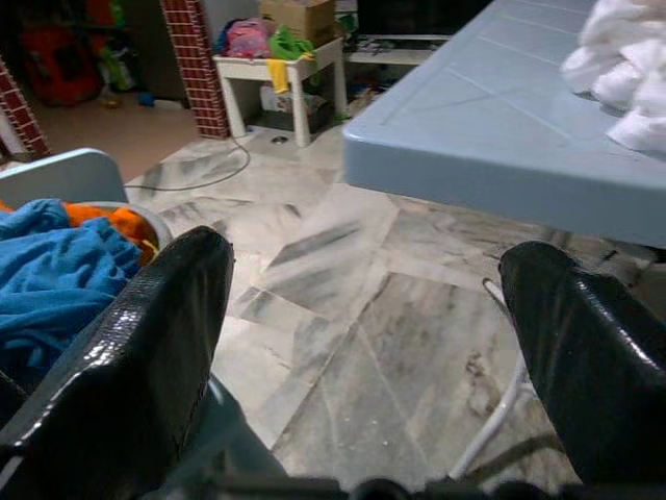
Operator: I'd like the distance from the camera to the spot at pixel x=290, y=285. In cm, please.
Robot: 129.3 centimetres
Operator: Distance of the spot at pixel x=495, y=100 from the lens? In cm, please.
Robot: 37.7 centimetres
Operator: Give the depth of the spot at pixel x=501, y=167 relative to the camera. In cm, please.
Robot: 29.1 centimetres
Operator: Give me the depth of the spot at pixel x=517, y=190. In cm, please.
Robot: 29.6 centimetres
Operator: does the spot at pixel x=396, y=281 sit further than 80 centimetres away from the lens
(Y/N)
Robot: Y
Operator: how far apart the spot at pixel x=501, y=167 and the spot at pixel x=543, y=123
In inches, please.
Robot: 3.0 inches
